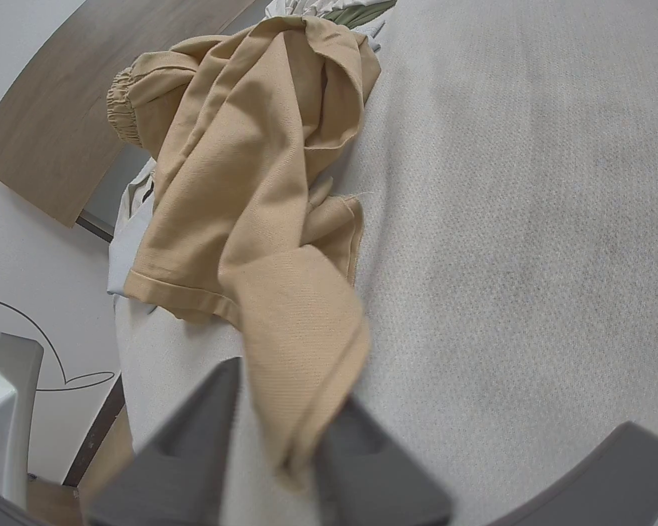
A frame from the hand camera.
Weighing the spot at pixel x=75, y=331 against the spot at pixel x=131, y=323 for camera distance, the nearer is the spot at pixel x=131, y=323.
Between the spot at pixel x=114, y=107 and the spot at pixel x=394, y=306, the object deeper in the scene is the spot at pixel x=114, y=107.
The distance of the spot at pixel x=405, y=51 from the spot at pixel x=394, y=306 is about 18.7 centimetres.
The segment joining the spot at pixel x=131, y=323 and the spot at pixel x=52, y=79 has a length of 74.0 centimetres.
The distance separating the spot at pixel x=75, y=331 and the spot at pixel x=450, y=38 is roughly 116.5 centimetres.
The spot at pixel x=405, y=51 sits 16.1 centimetres from the camera.
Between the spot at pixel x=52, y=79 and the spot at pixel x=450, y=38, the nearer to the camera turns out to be the spot at pixel x=450, y=38.
